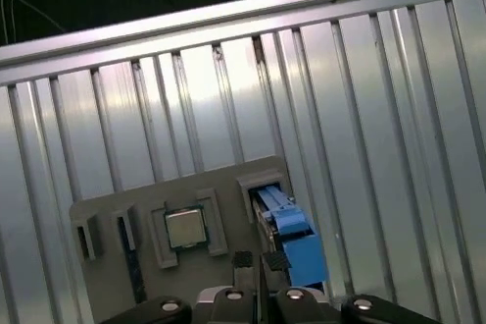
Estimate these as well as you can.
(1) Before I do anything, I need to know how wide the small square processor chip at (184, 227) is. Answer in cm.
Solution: 3.5 centimeters
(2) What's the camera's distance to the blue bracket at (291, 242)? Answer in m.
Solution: 0.217 meters
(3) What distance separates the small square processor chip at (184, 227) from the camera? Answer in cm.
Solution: 35.2 centimeters
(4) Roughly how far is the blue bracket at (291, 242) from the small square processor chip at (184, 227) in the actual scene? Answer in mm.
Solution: 158 millimeters
